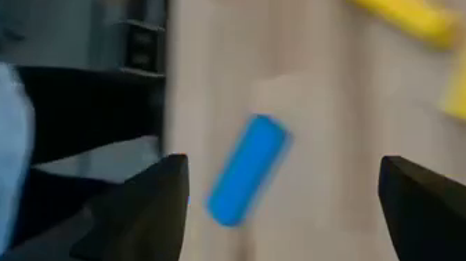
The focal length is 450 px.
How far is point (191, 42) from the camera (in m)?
0.372
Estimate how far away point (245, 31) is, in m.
0.330
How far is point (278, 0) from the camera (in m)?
0.312
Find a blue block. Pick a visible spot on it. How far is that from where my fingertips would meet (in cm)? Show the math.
Where the fingertips would meet: pixel (291, 169), depth ≈ 10.9 cm
Blue block: pixel (263, 144), depth ≈ 28.7 cm
Ahead = object depth - fingertip depth = 28.7 - 10.9 = 17.8 cm
Right of the fingertips ≈ -0.1 cm
Down from the fingertips ≈ 1.4 cm
Straight-line distance = sqrt(ahead^2 + right^2 + down^2) = sqrt(17.8^2 + (-0.1)^2 + 1.4^2) = 17.9 cm
